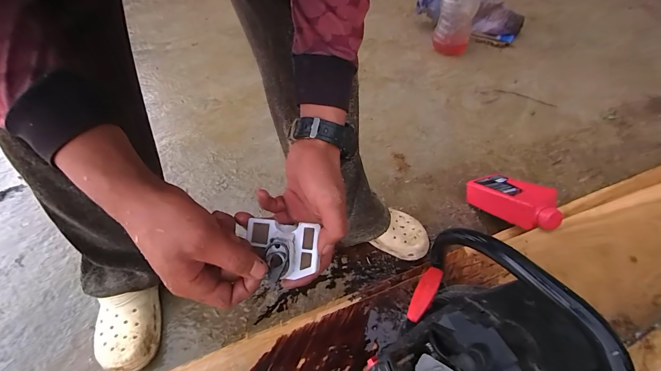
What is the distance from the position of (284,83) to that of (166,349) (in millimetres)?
563

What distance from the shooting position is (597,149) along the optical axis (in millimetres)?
976

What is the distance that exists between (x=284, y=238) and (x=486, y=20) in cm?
174.8

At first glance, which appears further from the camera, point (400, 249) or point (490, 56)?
point (490, 56)

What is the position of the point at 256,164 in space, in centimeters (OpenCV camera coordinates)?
(-23.3, -6.6, 93.2)

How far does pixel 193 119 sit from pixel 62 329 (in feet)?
2.489

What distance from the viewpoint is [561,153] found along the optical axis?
950 mm

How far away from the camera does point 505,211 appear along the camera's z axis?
0.689 metres

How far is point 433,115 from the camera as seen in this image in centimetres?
104.1

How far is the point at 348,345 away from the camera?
49.3 centimetres

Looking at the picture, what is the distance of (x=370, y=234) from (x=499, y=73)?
107.0 centimetres

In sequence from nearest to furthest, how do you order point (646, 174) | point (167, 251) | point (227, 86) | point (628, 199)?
point (167, 251) → point (628, 199) → point (646, 174) → point (227, 86)

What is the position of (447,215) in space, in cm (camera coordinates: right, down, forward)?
(30.5, 7.9, 77.6)

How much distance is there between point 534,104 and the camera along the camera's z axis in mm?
1144

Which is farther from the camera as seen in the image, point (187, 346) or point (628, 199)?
point (628, 199)

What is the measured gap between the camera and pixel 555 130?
40.40 inches

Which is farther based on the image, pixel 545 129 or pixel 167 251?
pixel 545 129

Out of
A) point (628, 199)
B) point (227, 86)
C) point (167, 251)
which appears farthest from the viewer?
point (227, 86)

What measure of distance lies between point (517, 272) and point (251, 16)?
1.643 feet

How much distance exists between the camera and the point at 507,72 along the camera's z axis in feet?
4.261

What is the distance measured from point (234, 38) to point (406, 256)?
146.5cm

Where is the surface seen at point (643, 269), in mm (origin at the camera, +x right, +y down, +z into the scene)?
(602, 162, 569)

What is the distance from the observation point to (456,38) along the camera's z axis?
1.393m
